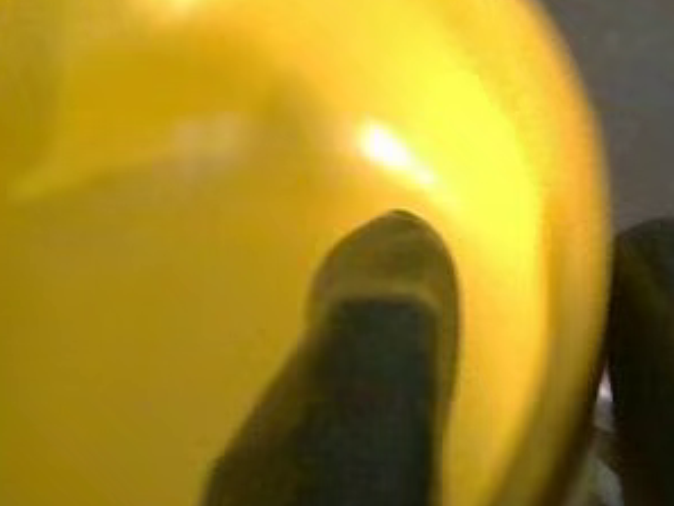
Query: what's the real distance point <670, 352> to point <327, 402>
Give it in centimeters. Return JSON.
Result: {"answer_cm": 2.8}
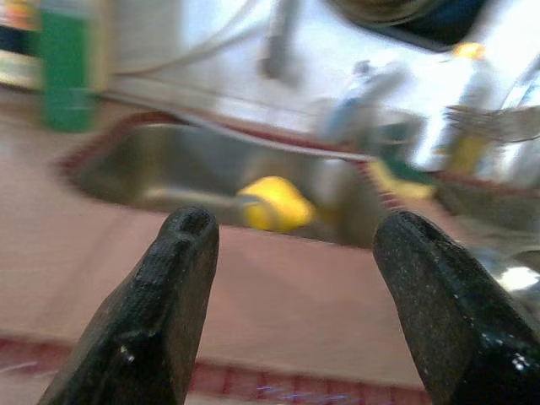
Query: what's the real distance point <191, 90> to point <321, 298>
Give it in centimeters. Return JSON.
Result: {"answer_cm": 51.7}
